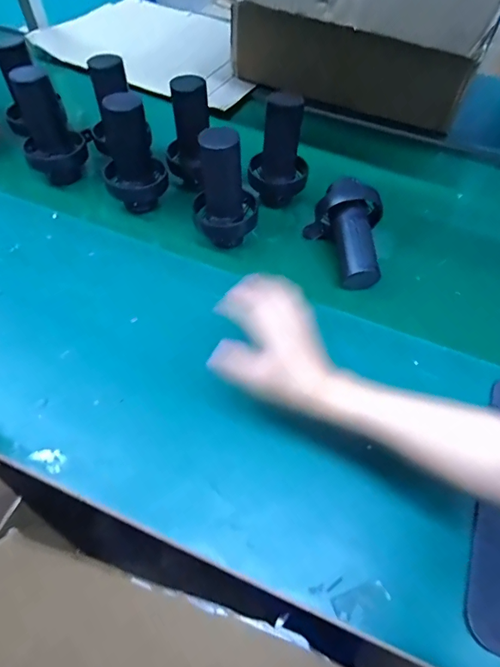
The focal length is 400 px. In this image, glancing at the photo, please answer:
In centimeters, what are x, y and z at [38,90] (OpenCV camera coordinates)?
(-30.3, -34.9, 57.4)

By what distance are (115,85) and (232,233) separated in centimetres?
28.4

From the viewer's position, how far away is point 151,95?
0.834 meters

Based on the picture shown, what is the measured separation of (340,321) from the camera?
0.566 meters

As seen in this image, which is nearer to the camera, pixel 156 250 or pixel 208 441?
pixel 208 441

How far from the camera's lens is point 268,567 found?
0.396 metres

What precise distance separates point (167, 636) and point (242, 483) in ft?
0.603

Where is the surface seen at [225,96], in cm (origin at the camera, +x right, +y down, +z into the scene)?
(-5.0, -48.6, 82.1)

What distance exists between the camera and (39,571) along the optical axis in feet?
1.493

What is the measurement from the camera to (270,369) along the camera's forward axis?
385mm

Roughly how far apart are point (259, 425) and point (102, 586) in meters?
0.261

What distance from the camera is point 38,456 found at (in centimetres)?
43.9

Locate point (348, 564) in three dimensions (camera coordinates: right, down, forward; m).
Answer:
(0.098, 0.230, 0.398)

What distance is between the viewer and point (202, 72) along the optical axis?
868 millimetres

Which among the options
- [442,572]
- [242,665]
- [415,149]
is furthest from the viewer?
[415,149]

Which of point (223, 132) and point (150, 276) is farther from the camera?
point (150, 276)

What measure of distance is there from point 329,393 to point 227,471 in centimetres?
15.2

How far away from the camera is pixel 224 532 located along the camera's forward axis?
0.410 metres

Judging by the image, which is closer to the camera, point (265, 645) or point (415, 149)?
point (265, 645)

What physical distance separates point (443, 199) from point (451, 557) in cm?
57.1

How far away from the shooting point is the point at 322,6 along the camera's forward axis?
0.647 meters

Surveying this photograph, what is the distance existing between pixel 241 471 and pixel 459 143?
76.8 cm

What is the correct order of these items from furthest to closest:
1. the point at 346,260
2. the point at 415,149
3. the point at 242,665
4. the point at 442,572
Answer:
the point at 415,149, the point at 346,260, the point at 242,665, the point at 442,572
